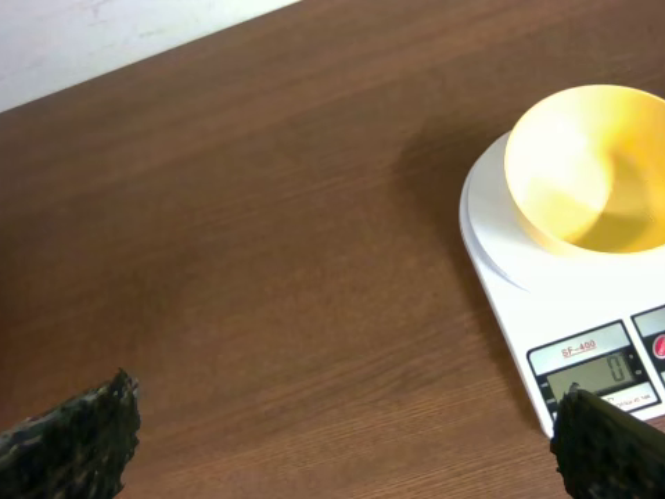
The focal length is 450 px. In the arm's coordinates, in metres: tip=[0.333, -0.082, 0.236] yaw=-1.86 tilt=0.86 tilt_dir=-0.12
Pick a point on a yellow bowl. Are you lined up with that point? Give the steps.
Yellow bowl: at (610, 164)
Going straight down, the gripper lands at: (417, 428)
Offset right in the image ≈ 0.147 m
Offset up in the image ≈ 0.173 m
Image right, in the arm's axes = (cos(yaw), sin(yaw)) = (cos(-1.86), sin(-1.86)) = (-0.285, -0.958)
Image up, in the arm's axes = (-sin(yaw), cos(yaw)) = (0.958, -0.285)
Move = offset right × image right + offset up × image up = 0.147 × (-0.285, -0.958) + 0.173 × (0.958, -0.285) = (0.124, -0.190) m
Goal = tip + move = (0.333, -0.082) + (0.124, -0.190) = (0.457, -0.272) m
Length of the move = √(0.124² + (-0.190)²) = 0.227 m
Lined up (within 0.02 m)? 0.227 ≥ 0.02, so no
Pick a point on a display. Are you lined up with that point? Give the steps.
Display: at (604, 373)
Going straight down, the gripper lands at: (417, 428)
Offset right in the image ≈ 0.124 m
Offset up in the image ≈ 0.033 m
Image right, in the arm's axes = (cos(yaw), sin(yaw)) = (cos(-1.86), sin(-1.86)) = (-0.285, -0.958)
Image up, in the arm's axes = (-sin(yaw), cos(yaw)) = (0.958, -0.285)
Move = offset right × image right + offset up × image up = 0.124 × (-0.285, -0.958) + 0.033 × (0.958, -0.285) = (-0.004, -0.128) m
Goal = tip + move = (0.333, -0.082) + (-0.004, -0.128) = (0.329, -0.210) m
Length of the move = √((-0.004)² + (-0.128)²) = 0.128 m
Lined up (within 0.02 m)? 0.128 ≥ 0.02, so no
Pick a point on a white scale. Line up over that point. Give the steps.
White scale: at (635, 326)
Going straight down, the gripper lands at: (417, 428)
Offset right in the image ≈ 0.147 m
Offset up in the image ≈ 0.063 m
Image right, in the arm's axes = (cos(yaw), sin(yaw)) = (cos(-1.86), sin(-1.86)) = (-0.285, -0.958)
Image up, in the arm's axes = (-sin(yaw), cos(yaw)) = (0.958, -0.285)
Move = offset right × image right + offset up × image up = 0.147 × (-0.285, -0.958) + 0.063 × (0.958, -0.285) = (0.018, -0.159) m
Goal = tip + move = (0.333, -0.082) + (0.018, -0.159) = (0.351, -0.241) m
Length of the move = √(0.018² + (-0.159)²) = 0.160 m
Lined up to begin with (within 0.02 m)? 0.160 ≥ 0.02, so no
